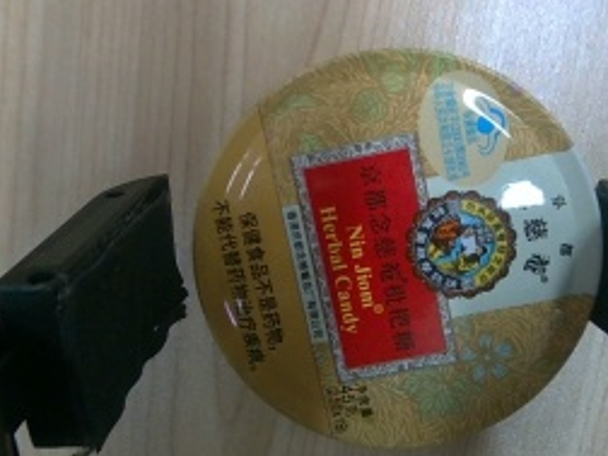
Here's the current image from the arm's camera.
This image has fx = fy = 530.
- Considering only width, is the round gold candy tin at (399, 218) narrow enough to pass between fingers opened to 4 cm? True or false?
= false
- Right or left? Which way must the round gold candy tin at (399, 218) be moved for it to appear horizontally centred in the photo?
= left
